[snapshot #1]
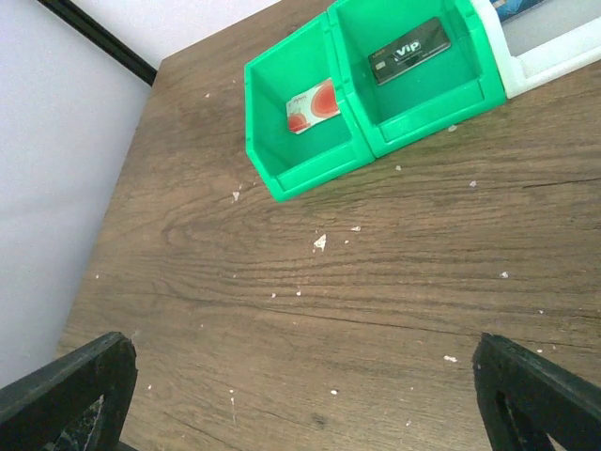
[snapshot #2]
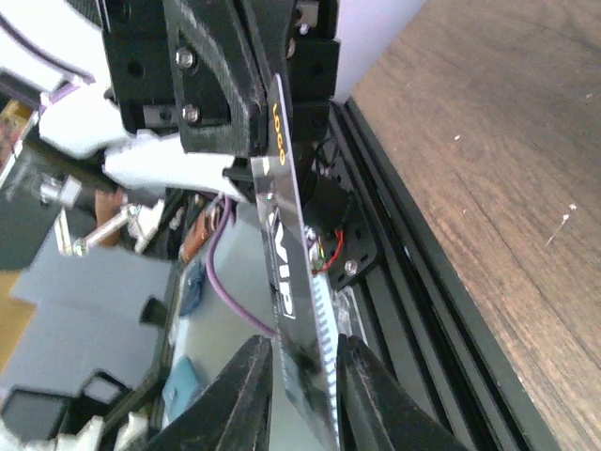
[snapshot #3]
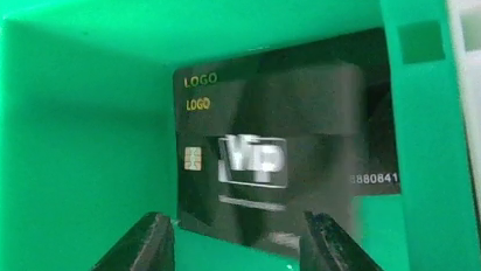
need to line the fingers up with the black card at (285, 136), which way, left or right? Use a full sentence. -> The side of the gripper that the black card at (285, 136) is on is the right.
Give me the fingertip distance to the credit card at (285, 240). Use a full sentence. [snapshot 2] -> The distance separating the credit card at (285, 240) from the fingertips is 31 millimeters.
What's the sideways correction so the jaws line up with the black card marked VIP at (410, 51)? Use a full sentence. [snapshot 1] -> The sideways correction needed to align the end effector with the black card marked VIP at (410, 51) is 120 millimeters right.
